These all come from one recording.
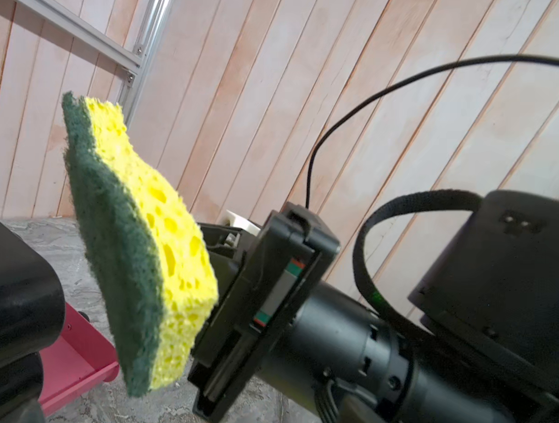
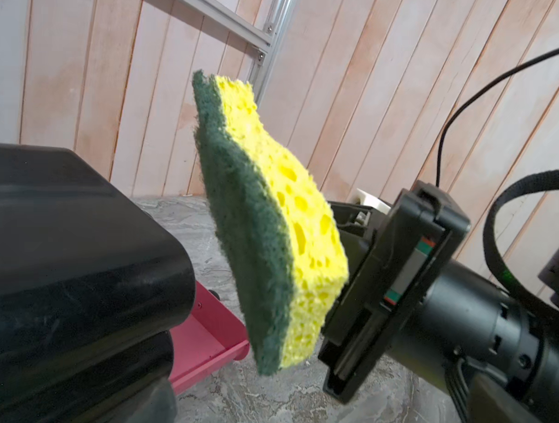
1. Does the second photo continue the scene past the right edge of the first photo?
no
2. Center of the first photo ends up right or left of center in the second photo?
right
